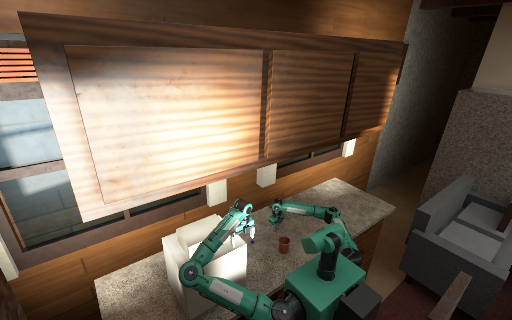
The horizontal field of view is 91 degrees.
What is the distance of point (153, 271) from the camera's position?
61.41 inches

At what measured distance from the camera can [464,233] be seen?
247.7cm

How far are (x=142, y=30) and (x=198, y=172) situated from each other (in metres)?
0.582

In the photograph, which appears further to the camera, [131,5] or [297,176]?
[297,176]

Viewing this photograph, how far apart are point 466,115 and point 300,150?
2630 mm

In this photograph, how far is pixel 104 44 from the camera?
80.4 centimetres

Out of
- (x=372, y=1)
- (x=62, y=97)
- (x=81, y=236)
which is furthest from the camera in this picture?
(x=372, y=1)

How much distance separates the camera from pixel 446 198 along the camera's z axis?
8.297 ft

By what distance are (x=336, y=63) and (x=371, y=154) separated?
9.376 feet

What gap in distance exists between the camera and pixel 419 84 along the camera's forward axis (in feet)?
13.371

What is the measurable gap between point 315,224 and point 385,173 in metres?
3.121

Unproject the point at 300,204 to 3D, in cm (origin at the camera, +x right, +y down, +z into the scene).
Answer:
(30.4, 30.4, 172.0)

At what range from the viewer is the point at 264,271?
5.210 ft

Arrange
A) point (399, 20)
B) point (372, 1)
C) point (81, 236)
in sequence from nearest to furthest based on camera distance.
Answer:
1. point (81, 236)
2. point (372, 1)
3. point (399, 20)

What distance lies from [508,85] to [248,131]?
333.8cm

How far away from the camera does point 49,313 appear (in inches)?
69.35

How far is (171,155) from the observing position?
102.3 centimetres

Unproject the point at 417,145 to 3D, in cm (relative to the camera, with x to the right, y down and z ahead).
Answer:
(321.7, -28.9, 500.8)

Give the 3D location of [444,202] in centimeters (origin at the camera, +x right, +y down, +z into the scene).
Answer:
(184.5, 41.6, 246.0)

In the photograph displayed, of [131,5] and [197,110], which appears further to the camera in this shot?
[131,5]

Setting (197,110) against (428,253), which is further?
(428,253)

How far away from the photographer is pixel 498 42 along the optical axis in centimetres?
279.3

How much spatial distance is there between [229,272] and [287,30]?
192.2 centimetres
